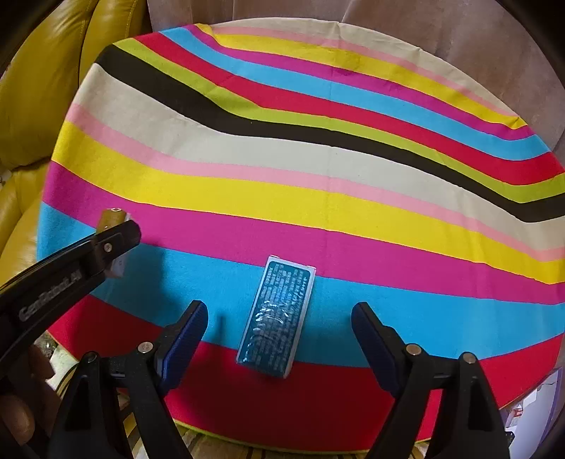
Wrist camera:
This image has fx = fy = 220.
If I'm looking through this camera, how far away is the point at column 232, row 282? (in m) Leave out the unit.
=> 0.16
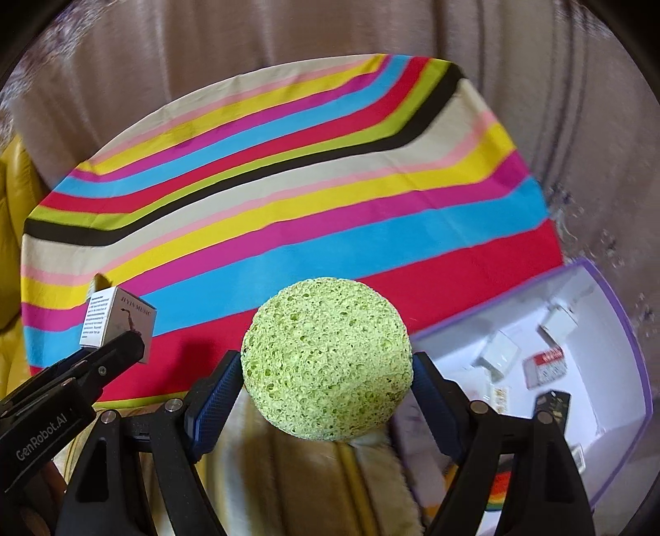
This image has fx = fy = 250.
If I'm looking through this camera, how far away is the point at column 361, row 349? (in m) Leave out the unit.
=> 0.10
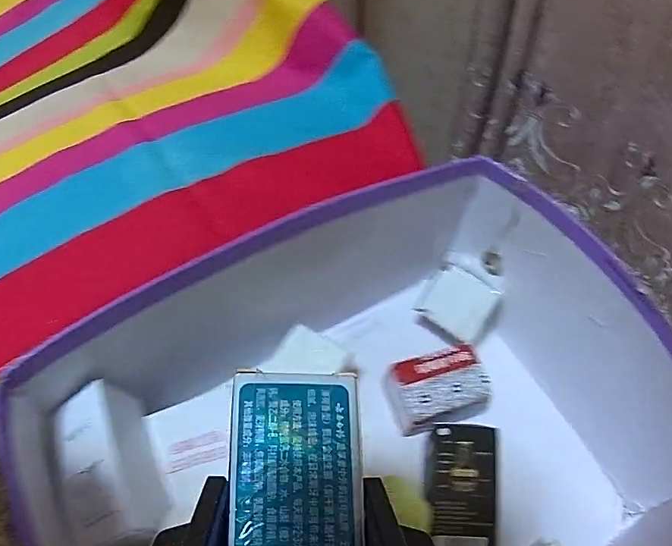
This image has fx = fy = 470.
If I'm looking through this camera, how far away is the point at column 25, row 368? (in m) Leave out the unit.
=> 0.17
